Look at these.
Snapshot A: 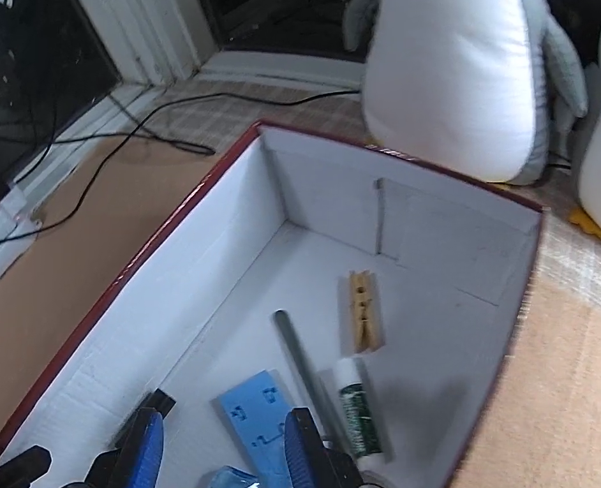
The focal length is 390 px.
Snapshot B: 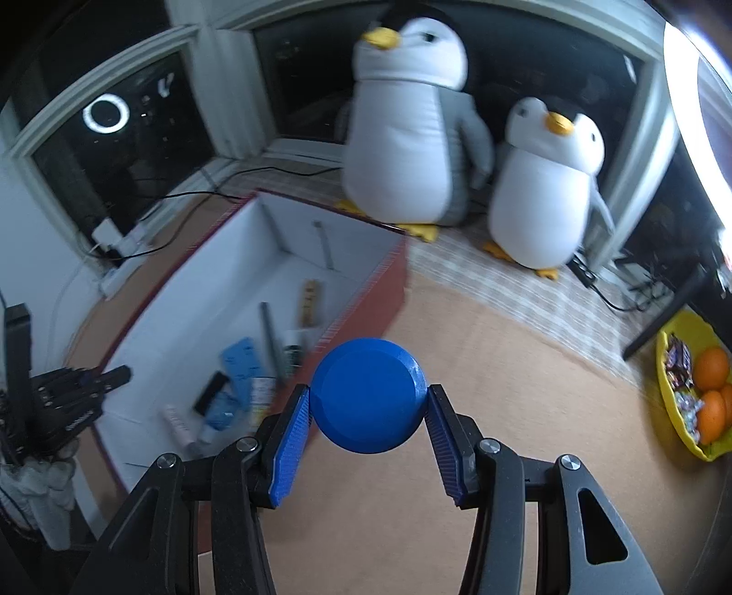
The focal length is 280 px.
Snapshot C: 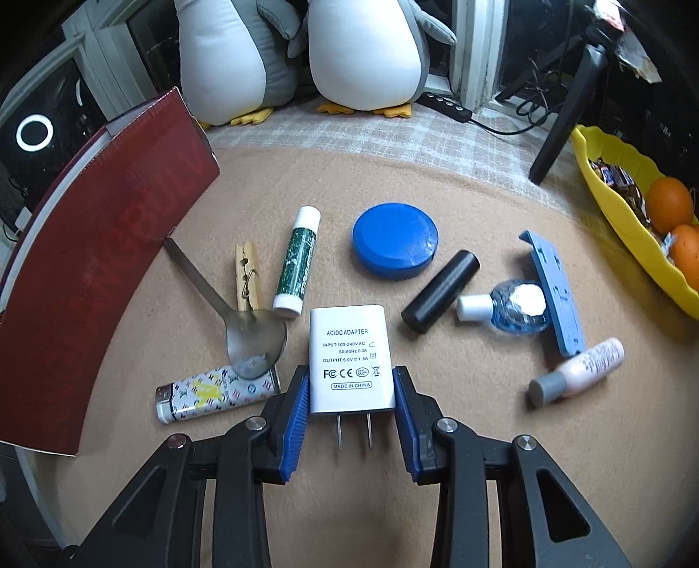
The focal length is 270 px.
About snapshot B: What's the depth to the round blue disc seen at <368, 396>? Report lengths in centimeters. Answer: Somewhere near 10.8 cm.
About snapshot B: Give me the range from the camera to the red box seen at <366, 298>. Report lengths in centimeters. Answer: 19.6 cm, roughly.
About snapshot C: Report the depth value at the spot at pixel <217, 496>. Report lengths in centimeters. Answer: The depth is 4.6 cm.
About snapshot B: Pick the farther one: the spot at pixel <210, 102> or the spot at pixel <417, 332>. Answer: The more distant is the spot at pixel <210, 102>.
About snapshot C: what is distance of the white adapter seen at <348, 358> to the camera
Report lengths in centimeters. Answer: The depth is 11.0 cm.
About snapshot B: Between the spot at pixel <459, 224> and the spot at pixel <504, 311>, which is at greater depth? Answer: The spot at pixel <459, 224> lies farther out.
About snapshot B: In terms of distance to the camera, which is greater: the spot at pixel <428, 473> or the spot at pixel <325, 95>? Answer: Looks like the spot at pixel <325, 95>.
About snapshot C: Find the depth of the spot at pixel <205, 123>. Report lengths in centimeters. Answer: Its depth is about 27.0 cm.
